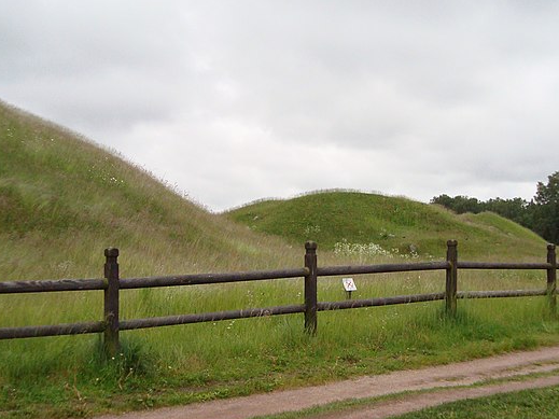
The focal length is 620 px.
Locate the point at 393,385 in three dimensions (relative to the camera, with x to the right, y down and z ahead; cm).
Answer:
(141, 216, 750)

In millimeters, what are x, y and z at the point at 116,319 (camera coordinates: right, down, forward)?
(-1985, 1348, 7591)

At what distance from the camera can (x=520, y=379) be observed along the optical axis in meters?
7.74

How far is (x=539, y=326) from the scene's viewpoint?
37.0ft

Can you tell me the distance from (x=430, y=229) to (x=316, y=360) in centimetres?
3301

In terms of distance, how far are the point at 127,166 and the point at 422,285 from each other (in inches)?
741

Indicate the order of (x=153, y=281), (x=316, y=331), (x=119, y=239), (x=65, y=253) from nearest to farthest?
(x=153, y=281) → (x=316, y=331) → (x=65, y=253) → (x=119, y=239)

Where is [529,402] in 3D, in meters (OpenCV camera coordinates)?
(2.62, 2.02, 6.33)

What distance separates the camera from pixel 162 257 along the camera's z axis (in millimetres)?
15690

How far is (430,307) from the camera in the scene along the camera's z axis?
10.7 m

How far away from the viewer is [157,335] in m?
8.66

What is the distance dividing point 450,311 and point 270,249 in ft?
47.1

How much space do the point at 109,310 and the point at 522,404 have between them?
4.84 metres

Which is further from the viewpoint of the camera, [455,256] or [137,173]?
[137,173]

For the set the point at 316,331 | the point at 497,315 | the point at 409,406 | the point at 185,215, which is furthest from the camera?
the point at 185,215

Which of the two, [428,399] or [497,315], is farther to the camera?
[497,315]

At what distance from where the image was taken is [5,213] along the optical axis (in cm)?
1768

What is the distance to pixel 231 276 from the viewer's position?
850cm

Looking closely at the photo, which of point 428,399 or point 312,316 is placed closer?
point 428,399

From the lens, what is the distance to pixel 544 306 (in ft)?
40.1

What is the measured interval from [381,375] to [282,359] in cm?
135

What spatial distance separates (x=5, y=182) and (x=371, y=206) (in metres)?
28.3

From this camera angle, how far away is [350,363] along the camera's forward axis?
8.48 meters
